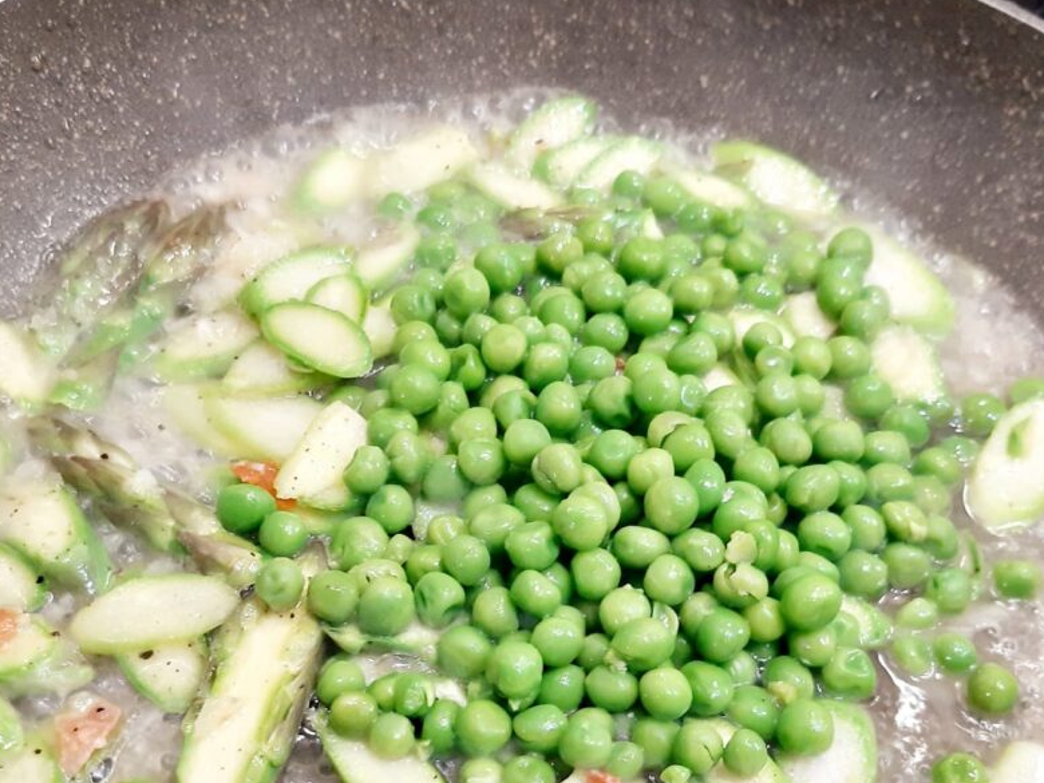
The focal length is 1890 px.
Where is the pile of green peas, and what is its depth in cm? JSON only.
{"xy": [637, 501], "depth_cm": 27.1}
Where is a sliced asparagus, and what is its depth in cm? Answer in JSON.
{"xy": [245, 739], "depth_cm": 24.6}
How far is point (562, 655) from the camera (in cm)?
25.8
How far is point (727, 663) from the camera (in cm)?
26.2
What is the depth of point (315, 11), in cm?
31.7
